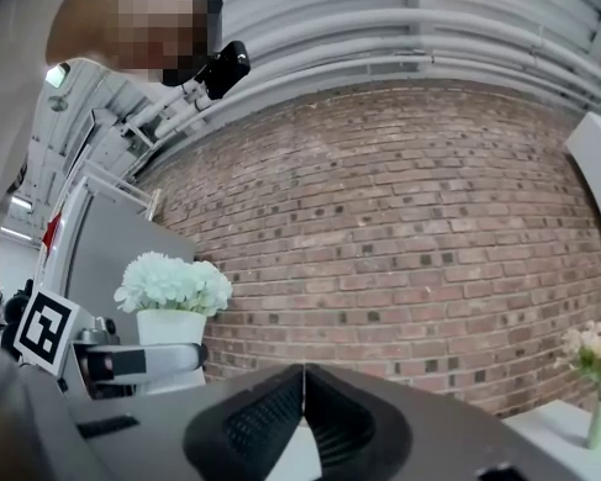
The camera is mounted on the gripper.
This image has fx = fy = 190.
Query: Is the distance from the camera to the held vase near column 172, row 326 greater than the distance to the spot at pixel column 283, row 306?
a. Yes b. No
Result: b
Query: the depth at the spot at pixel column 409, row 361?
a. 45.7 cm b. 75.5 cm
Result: a
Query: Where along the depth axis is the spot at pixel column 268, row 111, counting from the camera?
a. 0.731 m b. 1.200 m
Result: b
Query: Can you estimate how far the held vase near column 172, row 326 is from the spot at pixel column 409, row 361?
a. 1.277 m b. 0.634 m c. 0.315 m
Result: b
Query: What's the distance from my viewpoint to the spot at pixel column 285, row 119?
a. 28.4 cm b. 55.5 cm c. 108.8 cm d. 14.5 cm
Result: c
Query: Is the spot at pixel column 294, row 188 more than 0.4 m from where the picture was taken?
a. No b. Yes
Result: b
